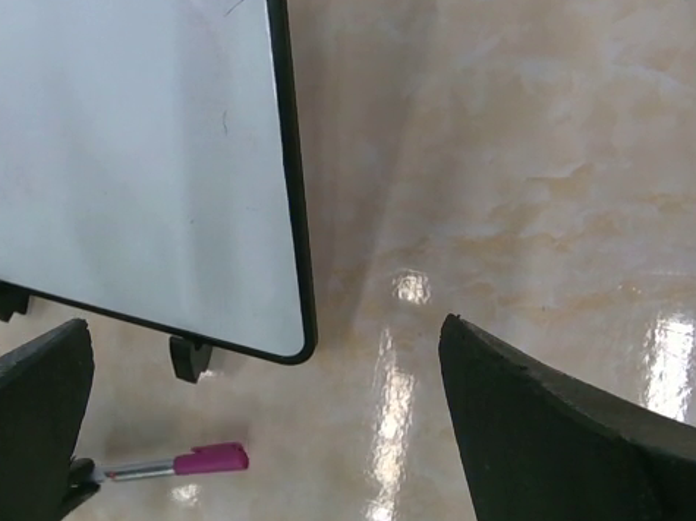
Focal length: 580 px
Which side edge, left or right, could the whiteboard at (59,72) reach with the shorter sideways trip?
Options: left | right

left

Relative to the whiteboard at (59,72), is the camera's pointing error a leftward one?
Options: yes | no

no

